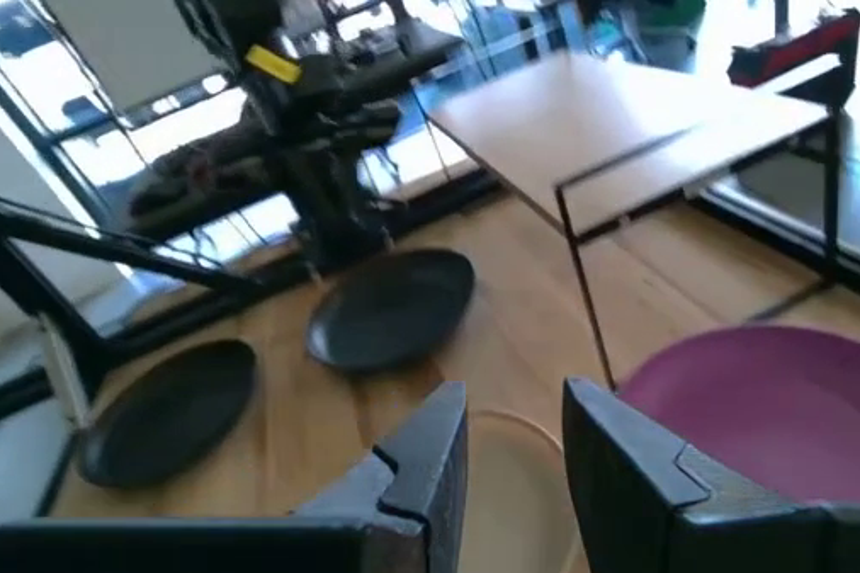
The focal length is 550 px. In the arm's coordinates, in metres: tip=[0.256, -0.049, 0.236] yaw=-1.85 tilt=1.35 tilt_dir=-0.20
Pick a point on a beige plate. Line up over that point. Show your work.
Beige plate: pixel (517, 550)
Spot straight below the gripper: below the image
Error right in the image ≈ -0.057 m
Error up in the image ≈ 0.126 m
Image right, in the arm's axes = (cos(yaw), sin(yaw)) = (cos(-1.85), sin(-1.85)) = (-0.276, -0.961)
Image up, in the arm's axes = (-sin(yaw), cos(yaw)) = (0.961, -0.276)
Move = error right × image right + error up × image up = -0.057 × (-0.276, -0.961) + 0.126 × (0.961, -0.276) = (0.137, 0.020) m
New position = tip + move = (0.256, -0.049) + (0.137, 0.020) = (0.393, -0.029) m
Length of the move = √(0.137² + 0.020²) = 0.138 m
Already lined up (within 0.02 m)? 0.138 ≥ 0.02, so no
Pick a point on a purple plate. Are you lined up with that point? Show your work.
Purple plate: pixel (786, 398)
Spot straight below the gripper: below the image
Error right in the image ≈ 0.139 m
Error up in the image ≈ 0.195 m
Image right, in the arm's axes = (cos(yaw), sin(yaw)) = (cos(-1.85), sin(-1.85)) = (-0.276, -0.961)
Image up, in the arm's axes = (-sin(yaw), cos(yaw)) = (0.961, -0.276)
Move = error right × image right + error up × image up = 0.139 × (-0.276, -0.961) + 0.195 × (0.961, -0.276) = (0.149, -0.187) m
New position = tip + move = (0.256, -0.049) + (0.149, -0.187) = (0.405, -0.236) m
Length of the move = √(0.149² + (-0.187)²) = 0.239 m
Lined up (within 0.02 m)? 0.239 ≥ 0.02, so no
